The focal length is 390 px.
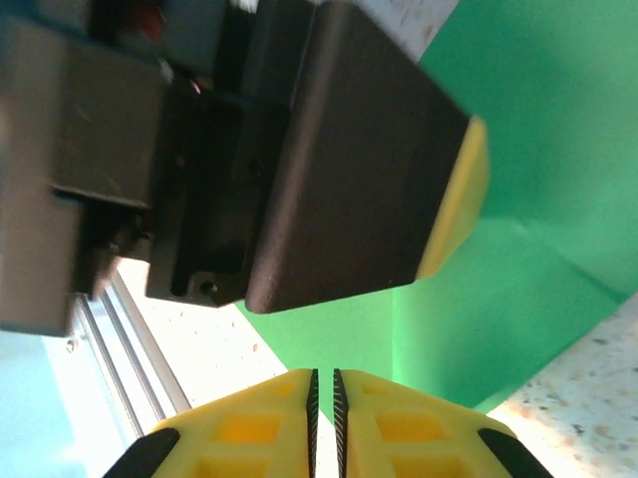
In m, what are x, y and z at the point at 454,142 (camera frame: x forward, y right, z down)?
(0.078, 0.027, -0.020)

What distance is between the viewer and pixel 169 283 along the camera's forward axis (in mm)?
76

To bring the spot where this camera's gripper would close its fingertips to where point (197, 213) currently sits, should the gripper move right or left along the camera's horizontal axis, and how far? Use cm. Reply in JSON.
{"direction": "left", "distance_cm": 2.5}

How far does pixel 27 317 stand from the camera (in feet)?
0.178

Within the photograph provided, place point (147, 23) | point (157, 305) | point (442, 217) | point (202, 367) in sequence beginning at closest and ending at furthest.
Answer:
point (147, 23) → point (442, 217) → point (202, 367) → point (157, 305)

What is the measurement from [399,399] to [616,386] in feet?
0.225

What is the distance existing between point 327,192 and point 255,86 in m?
0.023

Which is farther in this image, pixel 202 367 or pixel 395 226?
pixel 202 367

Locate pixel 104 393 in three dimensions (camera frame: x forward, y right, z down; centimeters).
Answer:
(28.0, -15.7, 10.9)

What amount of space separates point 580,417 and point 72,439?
360 mm

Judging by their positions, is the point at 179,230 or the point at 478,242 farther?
the point at 478,242

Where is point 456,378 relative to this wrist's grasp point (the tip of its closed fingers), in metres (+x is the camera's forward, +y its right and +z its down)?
(0.033, 0.043, 0.009)

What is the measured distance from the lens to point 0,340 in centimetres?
44.3

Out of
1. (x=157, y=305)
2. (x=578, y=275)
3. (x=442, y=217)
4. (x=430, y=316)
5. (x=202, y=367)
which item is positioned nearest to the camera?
(x=442, y=217)

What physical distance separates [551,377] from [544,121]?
73mm

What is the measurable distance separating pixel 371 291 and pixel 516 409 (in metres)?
0.069

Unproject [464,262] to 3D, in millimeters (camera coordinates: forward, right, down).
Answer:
(125, 46, 6)

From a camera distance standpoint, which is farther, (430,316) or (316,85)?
(430,316)

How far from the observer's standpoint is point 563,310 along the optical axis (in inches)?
4.24

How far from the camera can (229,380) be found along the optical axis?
0.643 ft

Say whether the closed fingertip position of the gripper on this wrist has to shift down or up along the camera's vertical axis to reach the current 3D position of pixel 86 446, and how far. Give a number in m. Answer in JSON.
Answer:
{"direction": "down", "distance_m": 0.121}

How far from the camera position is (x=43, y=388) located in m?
0.357

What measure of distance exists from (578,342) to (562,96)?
69 millimetres

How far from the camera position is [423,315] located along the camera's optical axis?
0.134m

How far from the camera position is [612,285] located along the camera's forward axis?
101mm

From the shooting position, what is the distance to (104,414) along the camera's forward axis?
0.916 feet

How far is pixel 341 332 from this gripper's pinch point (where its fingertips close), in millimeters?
62
